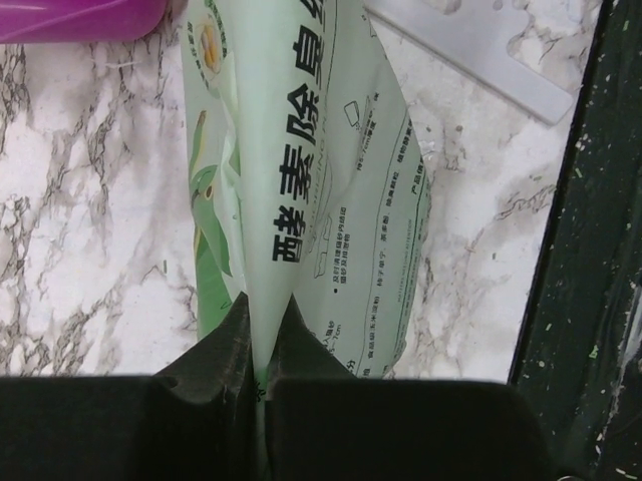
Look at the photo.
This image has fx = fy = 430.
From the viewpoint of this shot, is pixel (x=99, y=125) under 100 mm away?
No.

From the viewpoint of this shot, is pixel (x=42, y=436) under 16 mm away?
No.

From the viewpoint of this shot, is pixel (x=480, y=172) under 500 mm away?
Yes.

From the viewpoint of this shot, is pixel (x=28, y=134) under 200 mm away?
No.

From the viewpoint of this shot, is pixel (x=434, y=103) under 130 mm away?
No.

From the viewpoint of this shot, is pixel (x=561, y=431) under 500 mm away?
Yes.

